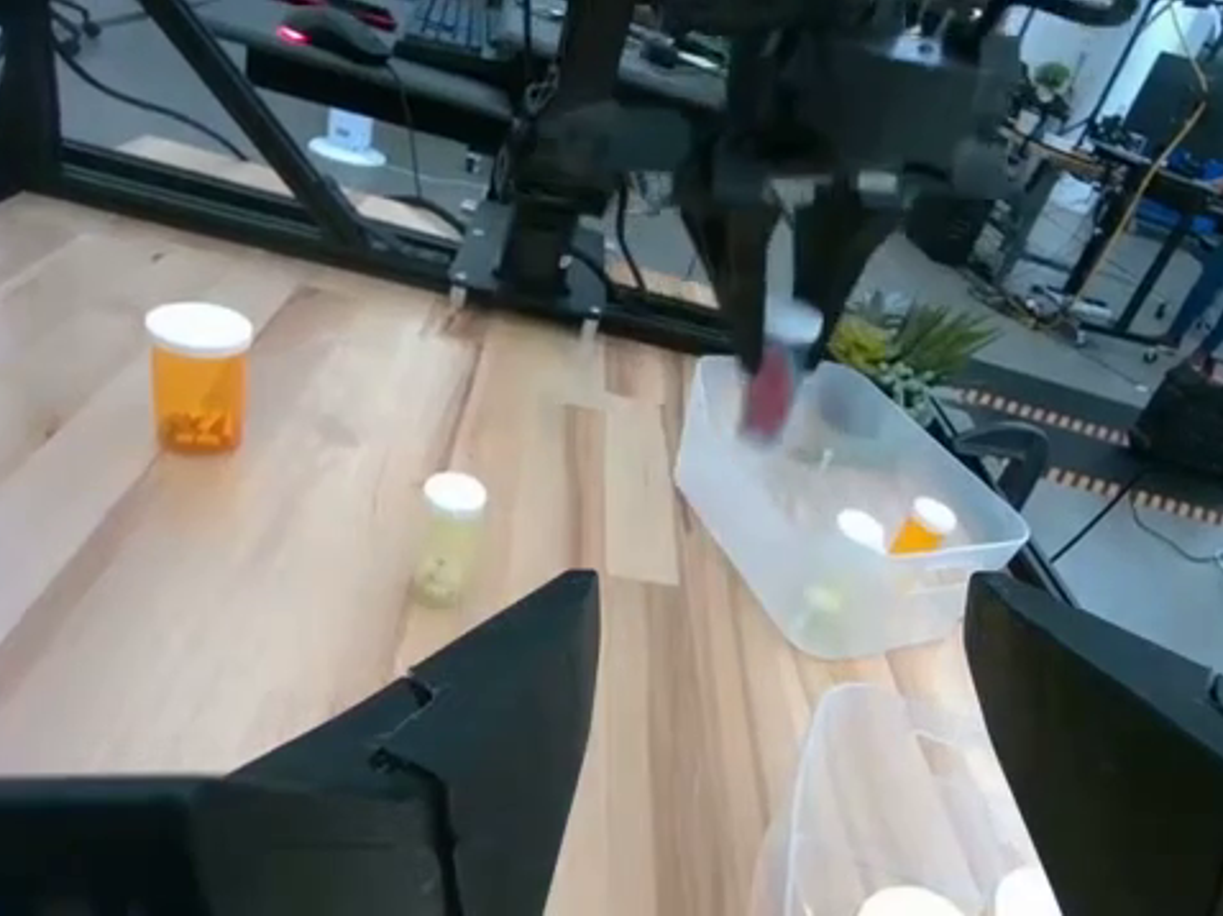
[INFO] approx. length of the orange bottle located at x=195, y=374: 2.9 inches
[INFO] estimated 3D distance, the pale bottle located at x=449, y=530 to the orange bottle located at x=195, y=374: 6.0 inches
